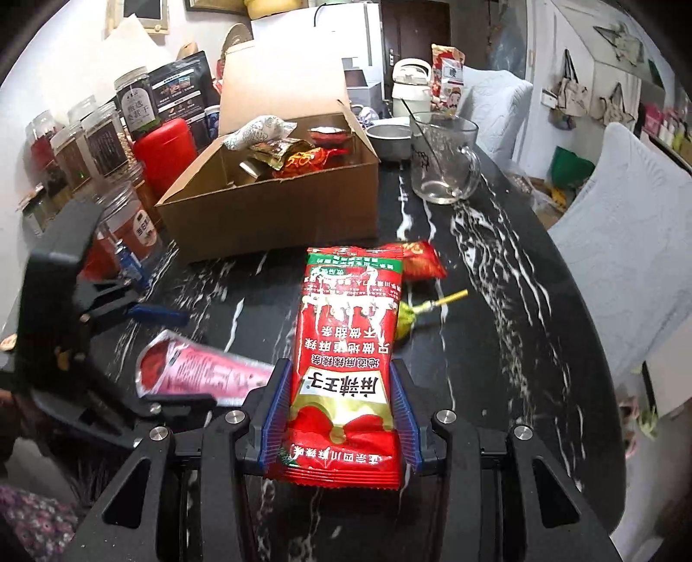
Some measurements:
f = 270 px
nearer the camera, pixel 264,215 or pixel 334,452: pixel 334,452
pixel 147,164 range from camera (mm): 295
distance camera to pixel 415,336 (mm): 205
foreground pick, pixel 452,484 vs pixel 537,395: pixel 452,484
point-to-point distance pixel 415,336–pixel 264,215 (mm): 180
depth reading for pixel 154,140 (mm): 276
